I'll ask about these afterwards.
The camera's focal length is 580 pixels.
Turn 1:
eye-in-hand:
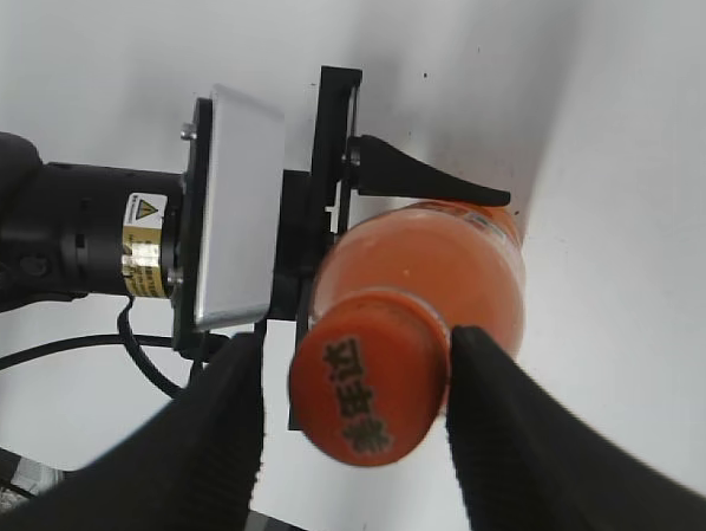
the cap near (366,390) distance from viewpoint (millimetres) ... 104
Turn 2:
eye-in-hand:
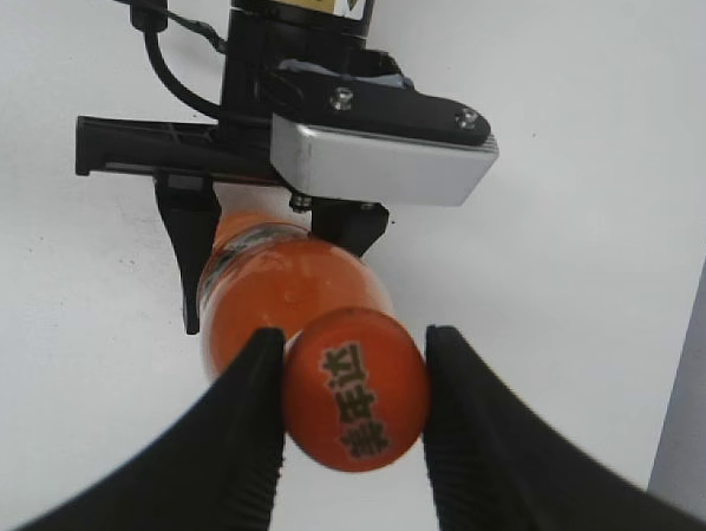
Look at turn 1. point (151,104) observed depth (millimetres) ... 374
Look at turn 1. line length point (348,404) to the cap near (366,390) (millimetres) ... 4
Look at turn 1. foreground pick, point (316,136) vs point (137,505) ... point (137,505)
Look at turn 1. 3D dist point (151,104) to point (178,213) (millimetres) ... 174
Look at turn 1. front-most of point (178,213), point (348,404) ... point (348,404)
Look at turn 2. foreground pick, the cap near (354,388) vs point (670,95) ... cap near (354,388)
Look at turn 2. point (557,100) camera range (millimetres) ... 387
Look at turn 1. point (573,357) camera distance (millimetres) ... 323
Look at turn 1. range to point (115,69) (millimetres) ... 377
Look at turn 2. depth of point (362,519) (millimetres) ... 385
